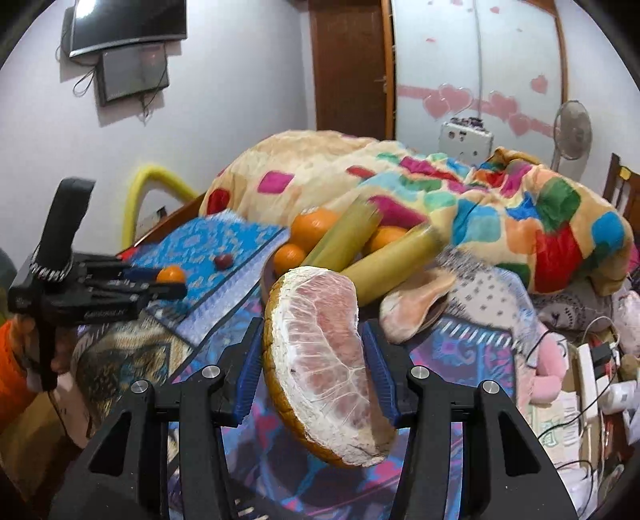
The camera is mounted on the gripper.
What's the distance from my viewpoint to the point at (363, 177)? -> 60.3 centimetres
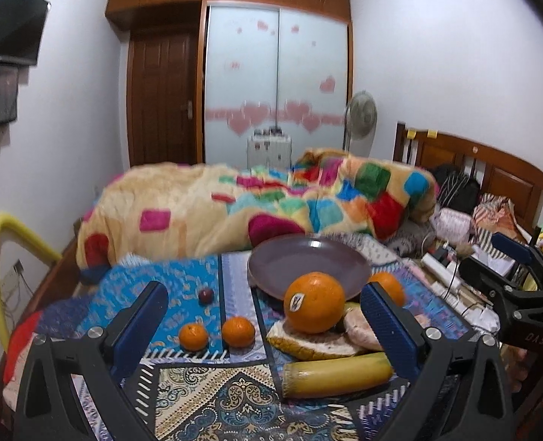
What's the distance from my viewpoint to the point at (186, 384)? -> 17.7 centimetres
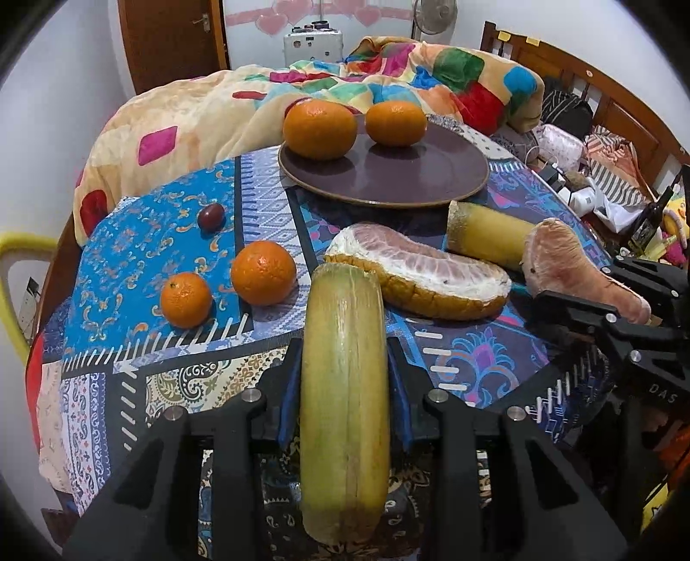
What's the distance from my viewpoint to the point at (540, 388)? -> 10.8 centimetres
